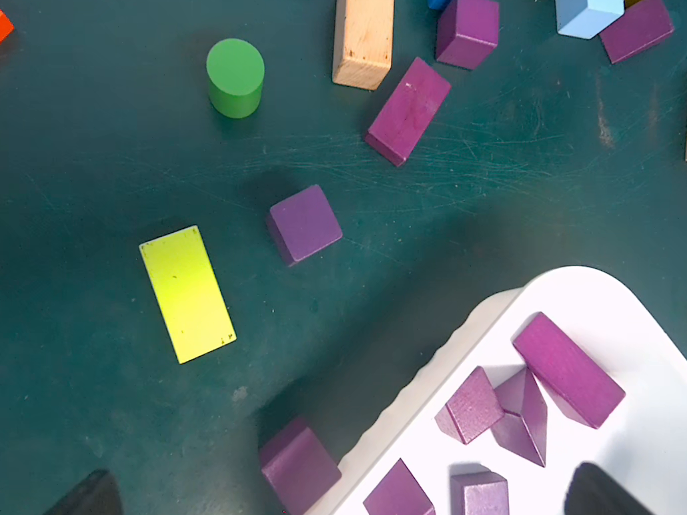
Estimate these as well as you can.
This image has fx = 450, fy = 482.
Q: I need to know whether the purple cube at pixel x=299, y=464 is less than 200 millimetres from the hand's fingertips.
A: Yes
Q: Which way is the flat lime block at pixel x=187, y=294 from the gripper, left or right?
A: Left
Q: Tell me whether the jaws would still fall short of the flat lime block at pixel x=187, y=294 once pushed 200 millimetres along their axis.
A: No
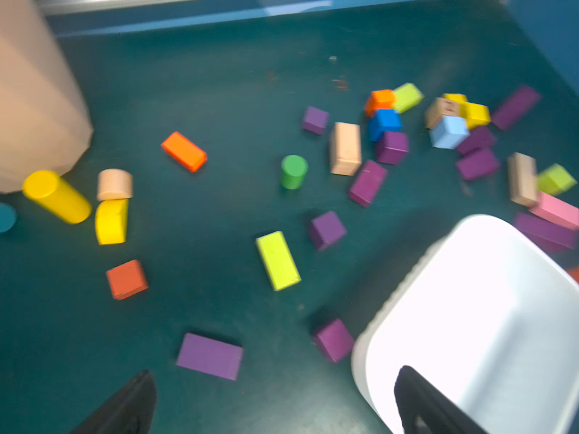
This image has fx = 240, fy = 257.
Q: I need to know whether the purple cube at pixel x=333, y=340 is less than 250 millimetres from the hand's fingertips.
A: Yes
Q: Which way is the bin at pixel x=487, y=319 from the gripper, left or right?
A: Right
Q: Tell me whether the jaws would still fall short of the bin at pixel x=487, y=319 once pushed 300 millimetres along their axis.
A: No
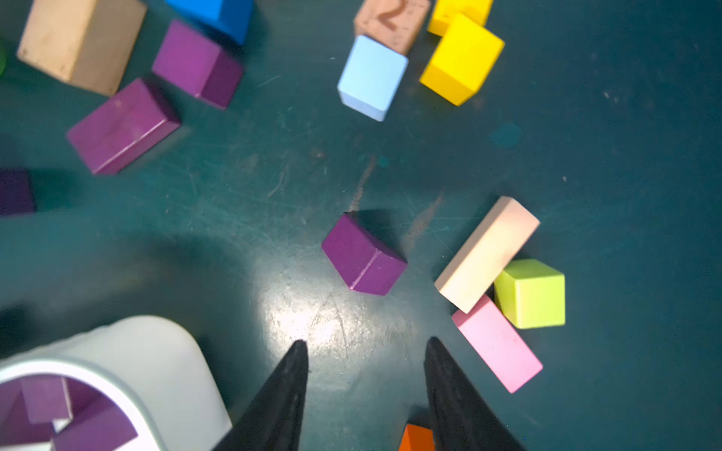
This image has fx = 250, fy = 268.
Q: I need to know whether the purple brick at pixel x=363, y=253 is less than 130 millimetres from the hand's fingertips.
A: Yes
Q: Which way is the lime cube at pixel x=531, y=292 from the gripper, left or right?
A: Right
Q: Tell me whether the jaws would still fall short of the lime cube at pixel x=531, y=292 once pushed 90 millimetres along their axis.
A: No
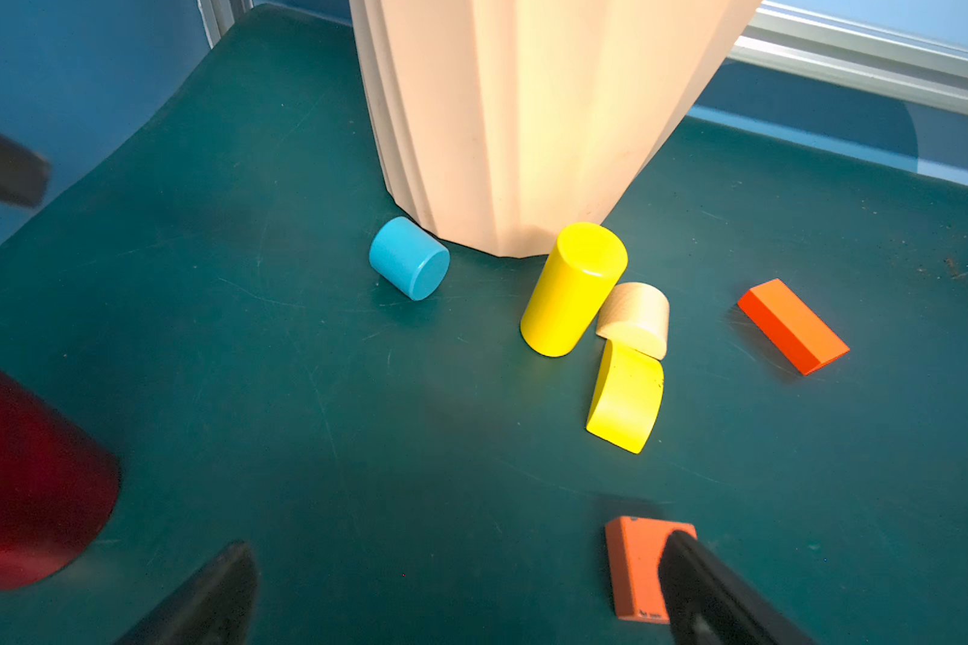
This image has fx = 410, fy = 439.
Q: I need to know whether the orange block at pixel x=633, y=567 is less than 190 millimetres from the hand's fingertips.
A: Yes
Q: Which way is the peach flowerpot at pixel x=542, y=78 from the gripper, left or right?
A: Right
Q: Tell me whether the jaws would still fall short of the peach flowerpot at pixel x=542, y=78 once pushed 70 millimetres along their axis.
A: Yes
